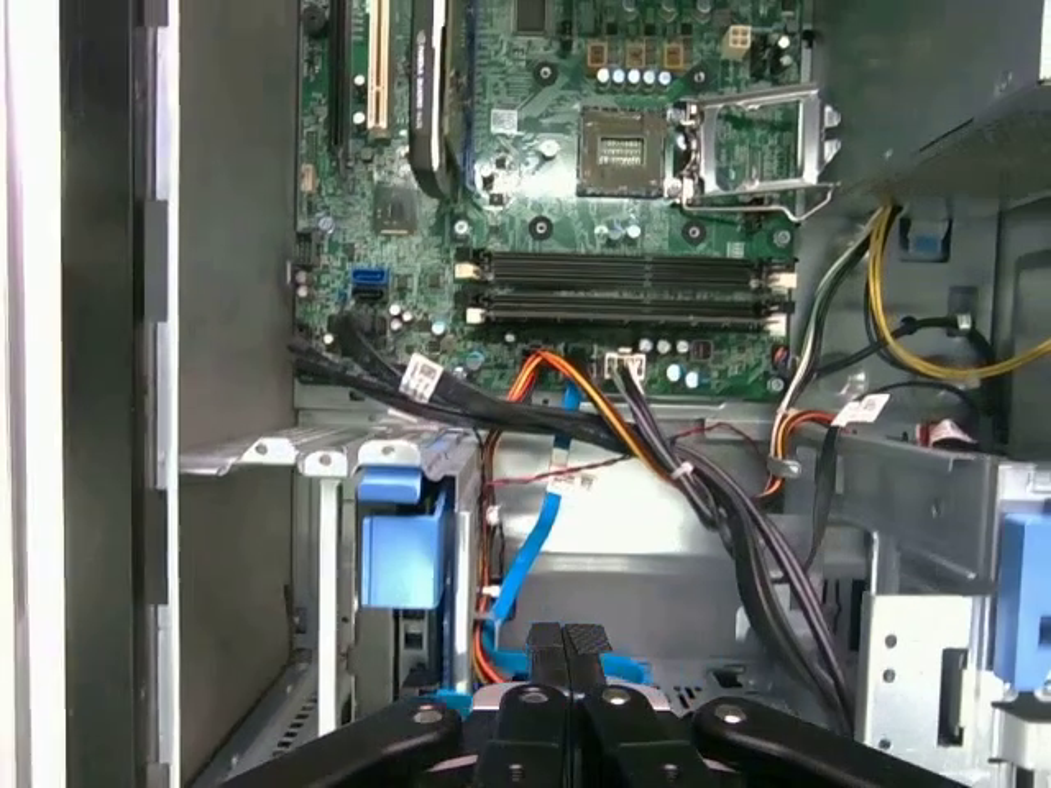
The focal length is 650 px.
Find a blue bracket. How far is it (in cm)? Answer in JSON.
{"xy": [1023, 598], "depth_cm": 17.2}
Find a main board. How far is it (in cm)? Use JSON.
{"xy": [498, 151], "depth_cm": 32.0}
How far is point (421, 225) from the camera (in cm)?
32.1
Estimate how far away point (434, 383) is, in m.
0.253
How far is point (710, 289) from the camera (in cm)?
31.7
